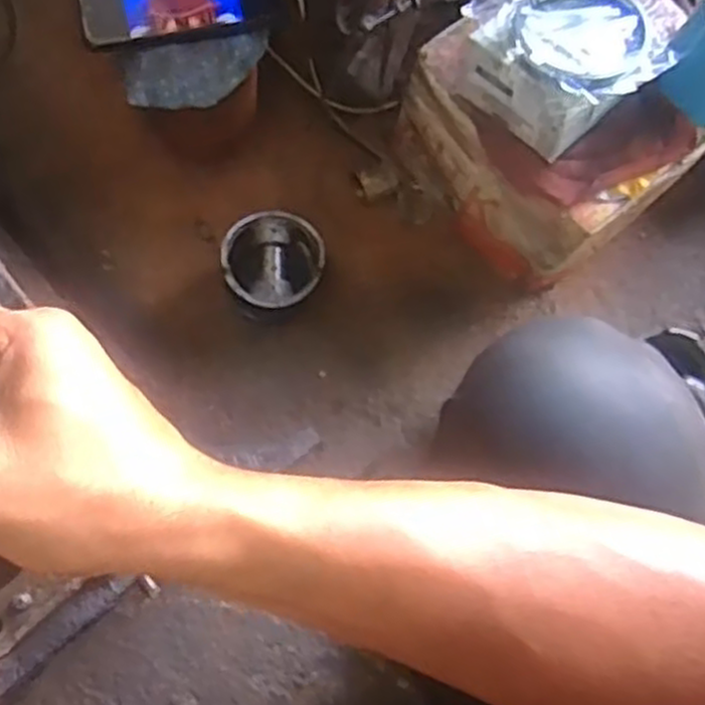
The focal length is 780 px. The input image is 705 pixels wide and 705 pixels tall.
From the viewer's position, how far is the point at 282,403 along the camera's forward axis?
2.520 feet

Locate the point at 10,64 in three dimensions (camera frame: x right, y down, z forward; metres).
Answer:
(-0.378, -0.318, 0.814)

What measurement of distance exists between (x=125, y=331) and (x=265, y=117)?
26.3cm

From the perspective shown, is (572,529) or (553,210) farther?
(553,210)

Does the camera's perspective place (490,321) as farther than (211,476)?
Yes

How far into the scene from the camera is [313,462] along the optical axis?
75.5 centimetres

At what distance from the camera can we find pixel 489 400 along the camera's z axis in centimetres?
36.4

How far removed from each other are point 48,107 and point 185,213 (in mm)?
191

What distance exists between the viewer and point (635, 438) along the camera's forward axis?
1.116 ft

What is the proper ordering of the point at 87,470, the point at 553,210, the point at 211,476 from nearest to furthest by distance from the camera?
the point at 87,470 < the point at 211,476 < the point at 553,210

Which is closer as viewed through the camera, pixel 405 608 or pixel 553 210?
pixel 405 608

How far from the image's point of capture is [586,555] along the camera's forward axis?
0.911 ft

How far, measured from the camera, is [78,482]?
0.233 meters

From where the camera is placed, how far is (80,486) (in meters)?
0.234

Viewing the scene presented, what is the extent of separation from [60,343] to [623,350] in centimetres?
24.3

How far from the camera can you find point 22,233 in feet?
2.420

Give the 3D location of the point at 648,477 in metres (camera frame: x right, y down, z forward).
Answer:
(0.119, 0.050, 0.336)

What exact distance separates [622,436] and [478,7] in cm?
42.1

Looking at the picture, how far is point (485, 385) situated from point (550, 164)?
13.76 inches

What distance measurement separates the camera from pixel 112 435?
0.811 ft

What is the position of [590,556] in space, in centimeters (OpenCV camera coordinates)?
(7.9, 6.9, 27.8)

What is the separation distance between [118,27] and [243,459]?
1.237 ft

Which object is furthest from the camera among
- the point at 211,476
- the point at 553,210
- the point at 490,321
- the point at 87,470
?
the point at 490,321
